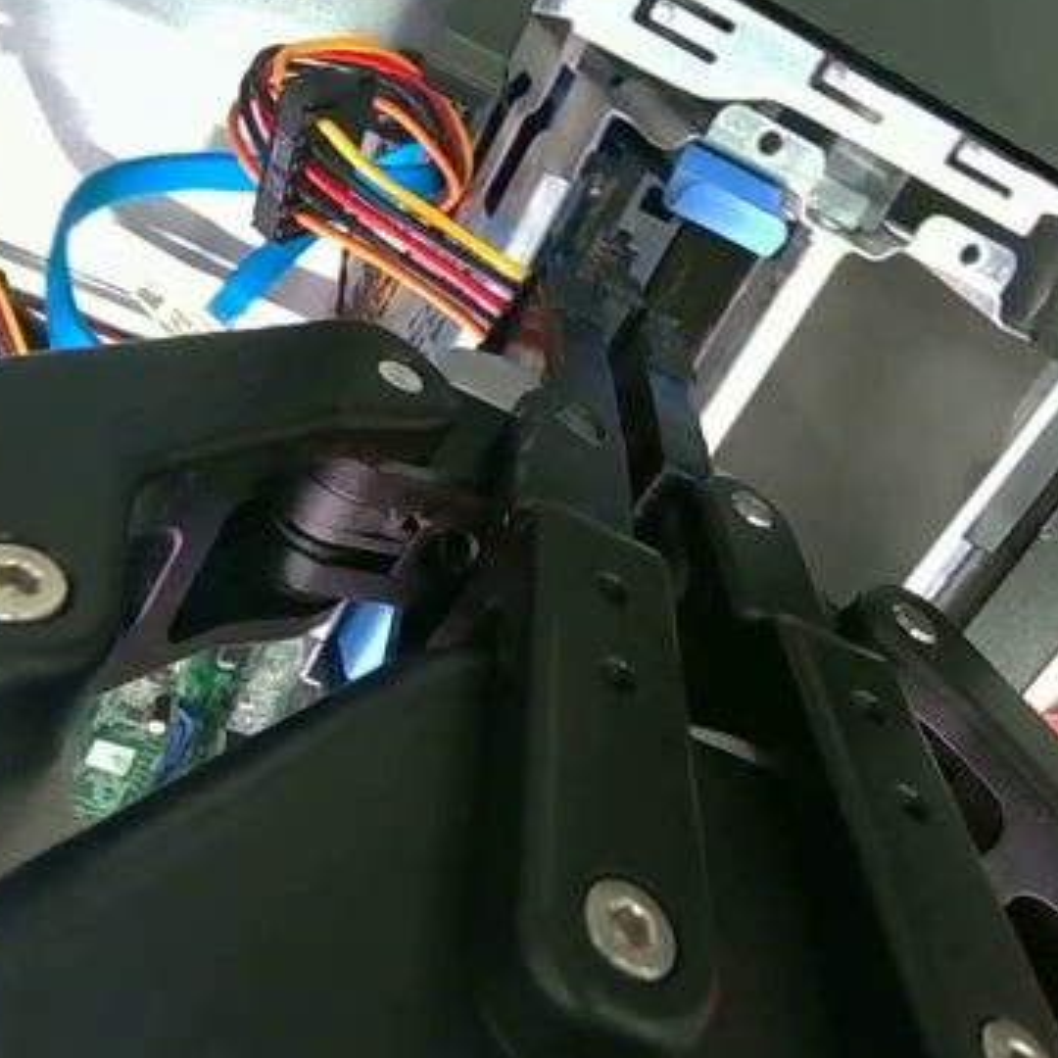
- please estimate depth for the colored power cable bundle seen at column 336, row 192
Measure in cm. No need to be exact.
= 16
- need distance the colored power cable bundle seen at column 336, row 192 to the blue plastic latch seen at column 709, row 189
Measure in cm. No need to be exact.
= 5
